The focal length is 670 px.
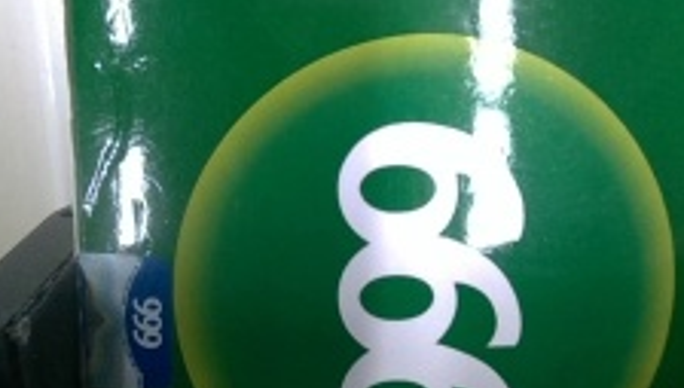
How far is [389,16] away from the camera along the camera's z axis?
0.070 m

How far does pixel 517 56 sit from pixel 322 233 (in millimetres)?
28

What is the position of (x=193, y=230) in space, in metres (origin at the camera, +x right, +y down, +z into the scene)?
(-0.016, 0.004, 0.073)

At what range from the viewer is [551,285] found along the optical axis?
0.244 ft

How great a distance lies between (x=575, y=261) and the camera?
0.244 feet

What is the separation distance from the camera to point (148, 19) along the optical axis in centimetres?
7.0

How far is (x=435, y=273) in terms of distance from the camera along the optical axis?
0.073m

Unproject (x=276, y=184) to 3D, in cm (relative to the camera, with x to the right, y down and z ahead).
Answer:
(-0.7, -0.1, 7.2)

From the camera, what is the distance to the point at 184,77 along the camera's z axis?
0.233 ft

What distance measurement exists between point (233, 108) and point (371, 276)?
24 mm

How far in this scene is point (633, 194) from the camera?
74 millimetres

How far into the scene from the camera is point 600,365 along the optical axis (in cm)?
7.6

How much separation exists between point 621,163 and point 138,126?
5.3 cm

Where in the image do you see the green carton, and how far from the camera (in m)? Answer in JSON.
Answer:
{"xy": [416, 206], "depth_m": 0.072}

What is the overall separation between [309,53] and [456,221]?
2.4 cm
